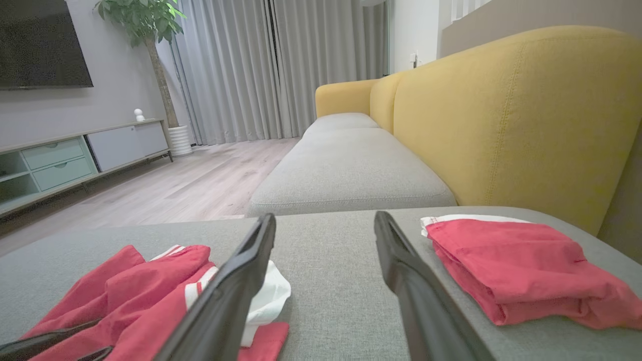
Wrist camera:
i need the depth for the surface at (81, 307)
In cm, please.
~20.8 centimeters
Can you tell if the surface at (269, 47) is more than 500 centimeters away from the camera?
no
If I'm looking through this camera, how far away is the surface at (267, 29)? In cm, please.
~320.1 centimeters
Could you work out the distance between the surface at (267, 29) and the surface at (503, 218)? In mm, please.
~3797 millimeters
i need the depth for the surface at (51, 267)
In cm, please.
~36.0 centimeters
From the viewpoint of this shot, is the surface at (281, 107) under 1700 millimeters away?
no
